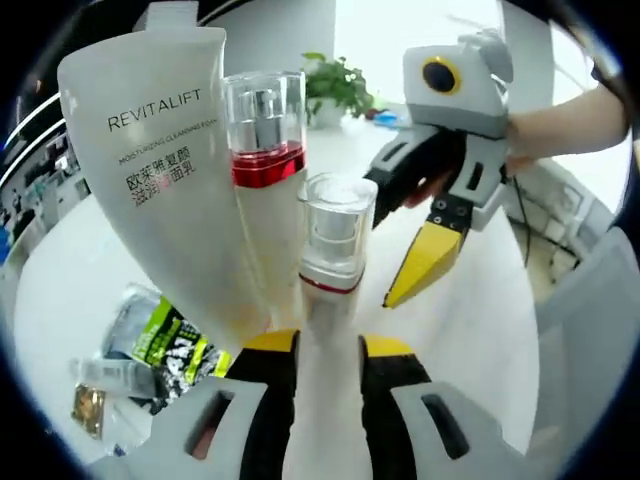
The estimated distance from pixel [417, 70] to the white table located at [480, 330] is 0.223 m.
From where the picture was taken, pixel [250, 83] is about 0.067 m away.
As the crow flies, pixel [499, 272] to pixel [327, 168] is 0.360 m.
